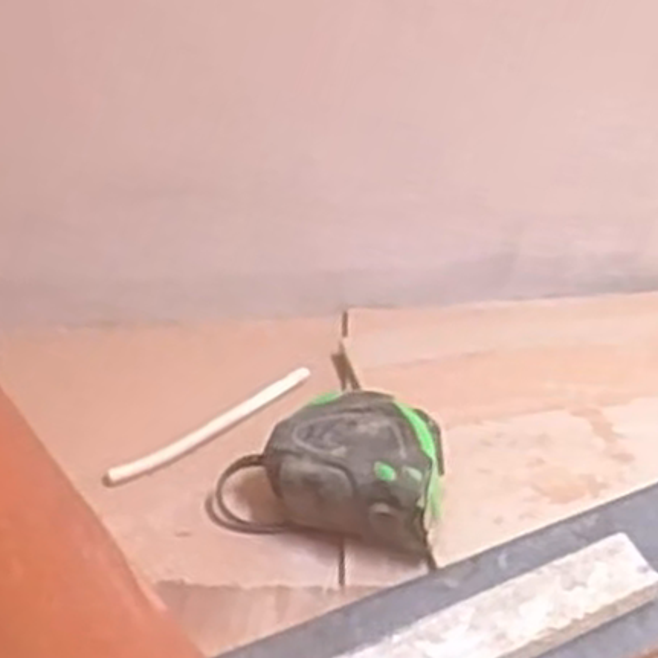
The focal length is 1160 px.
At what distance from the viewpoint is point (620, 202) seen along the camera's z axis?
2.416 ft

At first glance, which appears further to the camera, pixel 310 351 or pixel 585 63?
pixel 310 351

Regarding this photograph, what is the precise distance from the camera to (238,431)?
672 mm

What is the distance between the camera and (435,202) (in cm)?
72.1

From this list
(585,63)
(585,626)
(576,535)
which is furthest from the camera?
(585,63)

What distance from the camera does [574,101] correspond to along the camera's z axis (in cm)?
67.3

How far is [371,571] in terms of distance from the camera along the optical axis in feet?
1.940

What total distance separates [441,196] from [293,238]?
9.6 centimetres

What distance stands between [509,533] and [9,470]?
402 mm

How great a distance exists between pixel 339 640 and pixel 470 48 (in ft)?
1.061

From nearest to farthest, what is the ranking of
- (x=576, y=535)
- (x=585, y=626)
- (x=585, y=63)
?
(x=585, y=626), (x=576, y=535), (x=585, y=63)

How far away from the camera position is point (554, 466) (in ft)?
2.105

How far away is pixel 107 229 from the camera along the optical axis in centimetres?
71.7

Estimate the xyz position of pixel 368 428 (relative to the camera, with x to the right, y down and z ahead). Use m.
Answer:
(0.021, 0.052, 0.606)

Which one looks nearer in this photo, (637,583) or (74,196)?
(637,583)

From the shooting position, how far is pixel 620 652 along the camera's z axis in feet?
1.775

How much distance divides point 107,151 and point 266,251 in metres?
0.113

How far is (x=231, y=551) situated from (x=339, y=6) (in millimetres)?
293

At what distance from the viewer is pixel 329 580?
590mm

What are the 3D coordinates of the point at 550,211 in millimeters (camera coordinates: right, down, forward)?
(142, -76, 738)

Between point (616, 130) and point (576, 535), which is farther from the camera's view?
point (616, 130)

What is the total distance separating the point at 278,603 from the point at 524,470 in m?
0.159

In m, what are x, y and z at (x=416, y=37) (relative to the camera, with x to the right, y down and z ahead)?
(0.048, -0.158, 0.630)
